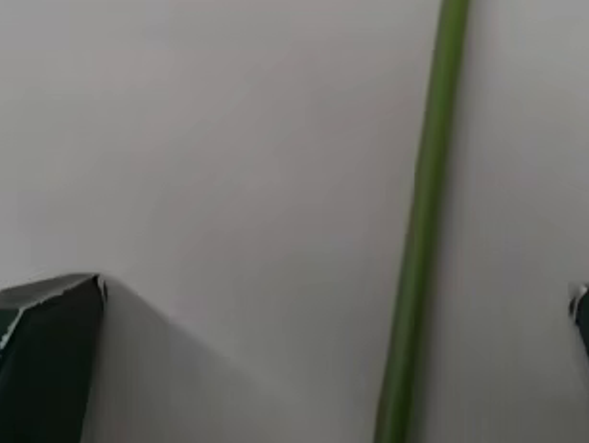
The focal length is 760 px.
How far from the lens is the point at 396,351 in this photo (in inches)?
3.92

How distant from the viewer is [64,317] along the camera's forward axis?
0.081 meters

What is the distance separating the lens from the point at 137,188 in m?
0.109

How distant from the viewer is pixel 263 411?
0.318 feet

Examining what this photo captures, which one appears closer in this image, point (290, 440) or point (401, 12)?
point (290, 440)

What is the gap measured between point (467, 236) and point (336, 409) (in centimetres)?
3.0

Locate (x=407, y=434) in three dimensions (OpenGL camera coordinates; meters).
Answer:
(0.014, -0.027, -0.095)

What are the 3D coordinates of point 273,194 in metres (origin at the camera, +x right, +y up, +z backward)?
(-0.003, 0.004, -0.108)

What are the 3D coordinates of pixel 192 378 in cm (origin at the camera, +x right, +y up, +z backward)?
(-1.3, -2.1, -9.9)

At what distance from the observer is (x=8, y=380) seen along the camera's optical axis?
0.066m

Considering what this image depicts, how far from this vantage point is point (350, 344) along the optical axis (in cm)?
10.0

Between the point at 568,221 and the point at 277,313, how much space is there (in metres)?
0.043

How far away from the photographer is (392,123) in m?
0.112

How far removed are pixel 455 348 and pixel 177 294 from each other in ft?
0.124

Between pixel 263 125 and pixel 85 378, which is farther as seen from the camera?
pixel 263 125

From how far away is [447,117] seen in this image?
112 mm

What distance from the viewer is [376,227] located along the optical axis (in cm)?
10.6

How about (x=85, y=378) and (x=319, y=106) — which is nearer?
(x=85, y=378)

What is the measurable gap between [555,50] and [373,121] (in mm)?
30

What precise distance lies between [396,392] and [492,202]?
0.030 m
